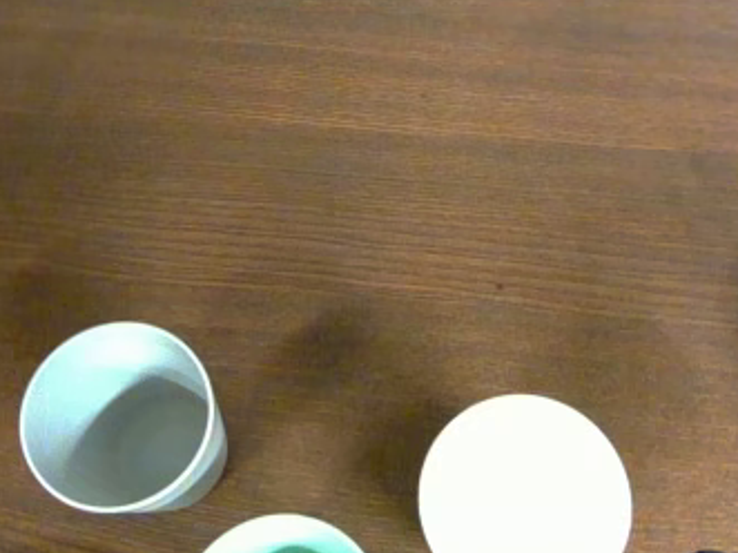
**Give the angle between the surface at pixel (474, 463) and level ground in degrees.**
1°

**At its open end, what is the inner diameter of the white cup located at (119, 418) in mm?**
73 mm

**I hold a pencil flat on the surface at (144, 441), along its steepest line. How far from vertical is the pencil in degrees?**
82°

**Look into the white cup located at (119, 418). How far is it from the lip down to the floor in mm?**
84 mm

